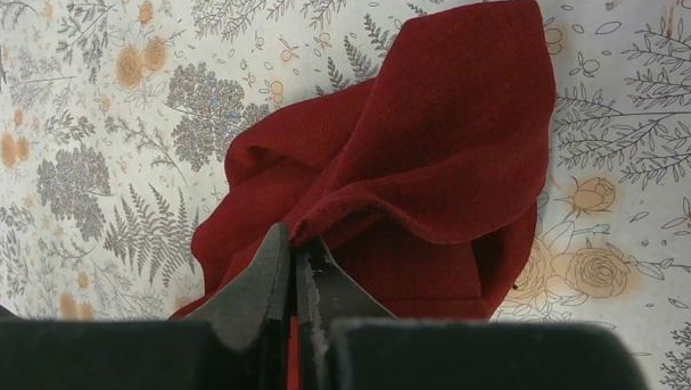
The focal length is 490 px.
* **the surface at <595, 251> depth (from camera):** 10.4 inches
* **point-to-point distance the surface at <583, 141>–the surface at <284, 264>:** 8.1 inches
* **closer one (the surface at <273, 278>, the surface at <312, 134>):** The surface at <273, 278>
* **the surface at <583, 141> distance from viewpoint:** 10.2 inches
* **extra camera distance the surface at <655, 367> compared to the surface at <284, 264>:** 6.0 inches
* **direct distance the surface at <595, 251>–the surface at <273, 278>:** 8.6 inches
